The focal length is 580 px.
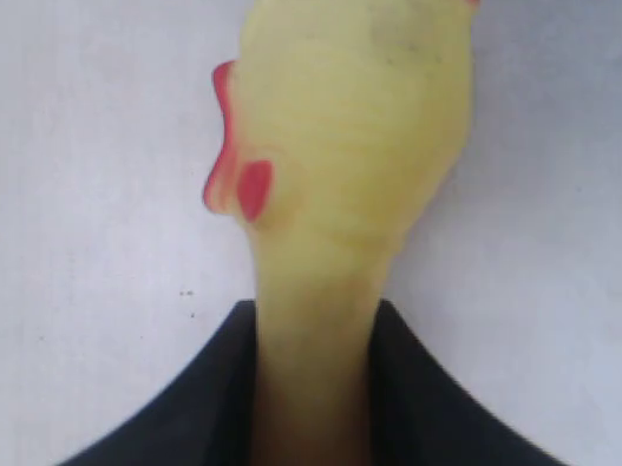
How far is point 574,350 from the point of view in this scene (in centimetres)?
13.8

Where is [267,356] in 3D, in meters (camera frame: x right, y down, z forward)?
(-0.007, 0.020, 0.095)

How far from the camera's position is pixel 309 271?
97mm

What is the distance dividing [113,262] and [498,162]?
0.357 ft

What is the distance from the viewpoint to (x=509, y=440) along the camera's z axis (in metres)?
0.07

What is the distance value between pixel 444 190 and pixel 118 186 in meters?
0.09

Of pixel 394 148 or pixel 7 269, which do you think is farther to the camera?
pixel 7 269

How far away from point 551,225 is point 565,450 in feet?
0.17

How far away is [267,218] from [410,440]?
4.1 centimetres

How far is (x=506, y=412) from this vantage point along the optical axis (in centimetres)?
14.4

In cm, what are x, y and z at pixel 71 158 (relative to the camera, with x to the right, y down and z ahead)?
(-7.0, -2.2, 17.0)

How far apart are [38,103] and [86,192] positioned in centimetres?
3.1

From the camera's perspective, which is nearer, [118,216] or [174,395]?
[174,395]

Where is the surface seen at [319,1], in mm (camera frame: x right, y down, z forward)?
(1, -39, 95)

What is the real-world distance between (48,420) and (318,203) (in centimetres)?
13.1

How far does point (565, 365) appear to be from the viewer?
13.9 cm

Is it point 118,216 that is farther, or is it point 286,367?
point 118,216

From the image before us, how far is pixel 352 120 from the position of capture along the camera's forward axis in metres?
0.09

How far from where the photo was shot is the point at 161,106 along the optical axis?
160 millimetres

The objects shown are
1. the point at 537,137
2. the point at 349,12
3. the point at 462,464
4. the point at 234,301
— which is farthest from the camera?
the point at 234,301

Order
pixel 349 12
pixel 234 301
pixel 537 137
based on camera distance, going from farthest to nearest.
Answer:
1. pixel 234 301
2. pixel 537 137
3. pixel 349 12

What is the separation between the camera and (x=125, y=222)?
0.547 feet

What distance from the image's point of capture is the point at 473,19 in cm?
13.7
